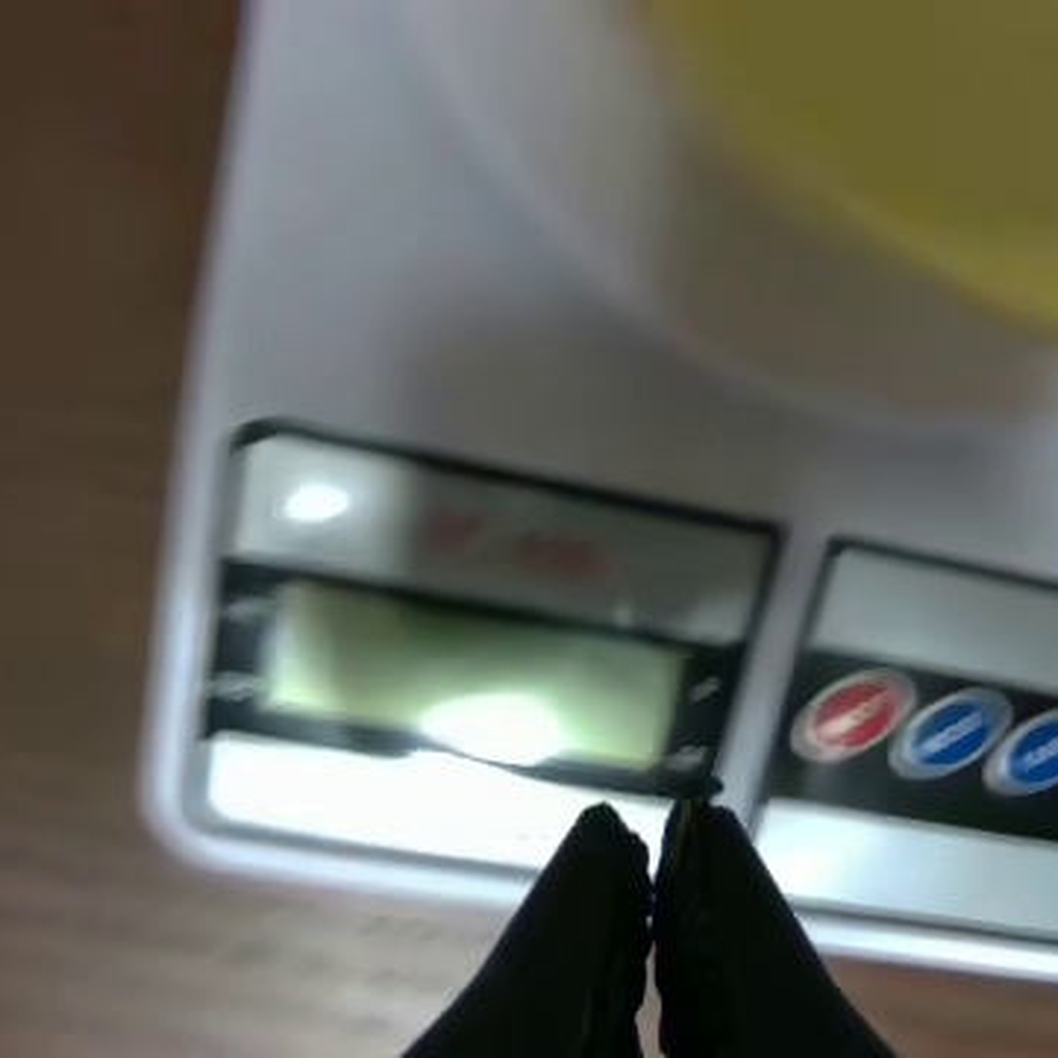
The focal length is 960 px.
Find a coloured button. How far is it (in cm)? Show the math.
Position in the image: (947, 730)
Opposite edges: (910, 775), (993, 692)
Span in the image = sqrt((993 - 910)**2 + (775 - 692)**2) = 117 px
Actual span ~ 1.6 cm
Distance = focal length * actual span / span in the image = 960 * 1.6 / 117 = 13.1 cm
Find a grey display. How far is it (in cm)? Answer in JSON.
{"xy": [483, 674], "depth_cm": 12.2}
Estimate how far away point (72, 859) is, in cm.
13.6
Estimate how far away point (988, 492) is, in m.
0.122
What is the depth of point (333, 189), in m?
0.107
